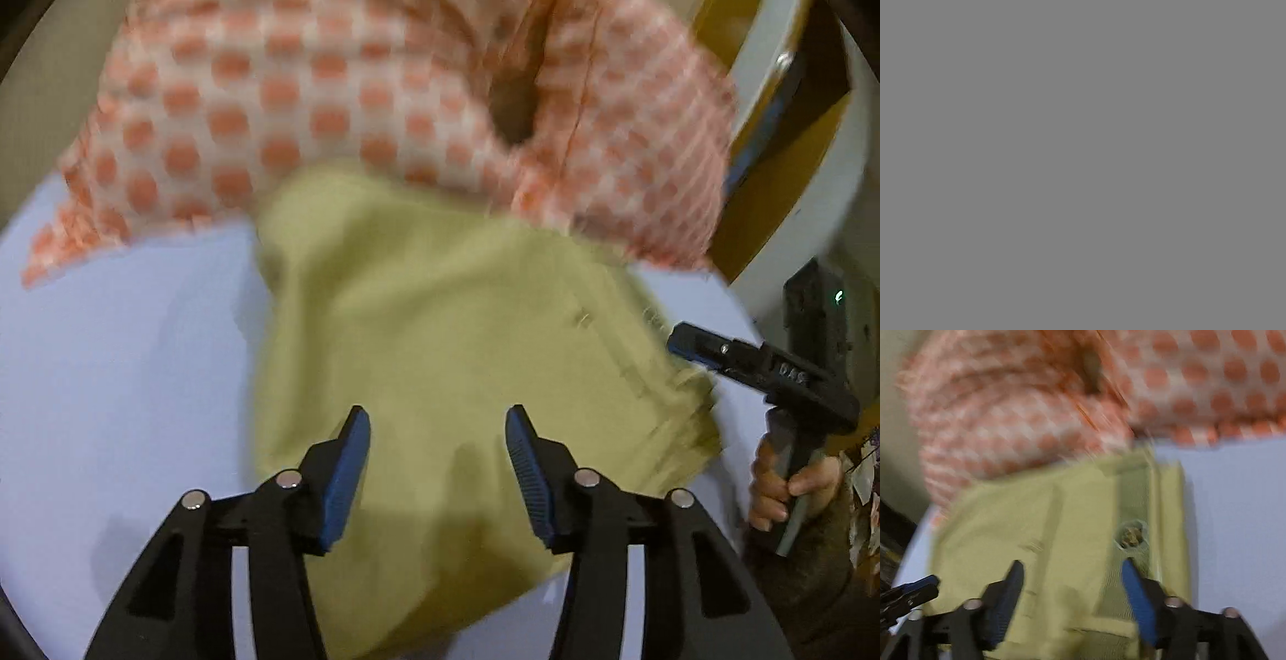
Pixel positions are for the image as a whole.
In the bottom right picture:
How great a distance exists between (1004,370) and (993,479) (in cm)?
18.9

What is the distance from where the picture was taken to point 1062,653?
9.3 centimetres

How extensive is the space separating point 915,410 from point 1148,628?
56.3 cm

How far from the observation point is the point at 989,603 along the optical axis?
7.0 centimetres

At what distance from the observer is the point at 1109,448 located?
0.825ft

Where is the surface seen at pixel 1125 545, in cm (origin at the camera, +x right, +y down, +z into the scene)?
(3.1, 3.6, 14.3)

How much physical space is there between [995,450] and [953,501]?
163 mm

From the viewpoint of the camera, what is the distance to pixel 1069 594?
0.441 ft

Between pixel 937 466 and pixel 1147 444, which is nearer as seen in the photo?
pixel 1147 444

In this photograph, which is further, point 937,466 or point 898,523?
point 898,523

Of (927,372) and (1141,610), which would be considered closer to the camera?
(1141,610)

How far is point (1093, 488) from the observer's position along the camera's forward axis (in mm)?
194

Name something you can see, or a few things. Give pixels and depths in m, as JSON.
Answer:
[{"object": "button", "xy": [1130, 541], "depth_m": 0.143}, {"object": "pants", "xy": [1067, 547], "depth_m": 0.164}]

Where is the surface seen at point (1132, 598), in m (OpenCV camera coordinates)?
(0.025, 0.050, 0.089)

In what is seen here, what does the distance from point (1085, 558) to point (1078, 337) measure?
331mm

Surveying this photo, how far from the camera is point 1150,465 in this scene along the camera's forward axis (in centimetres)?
17.3

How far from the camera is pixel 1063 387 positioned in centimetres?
32.5

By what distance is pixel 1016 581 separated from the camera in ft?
0.31
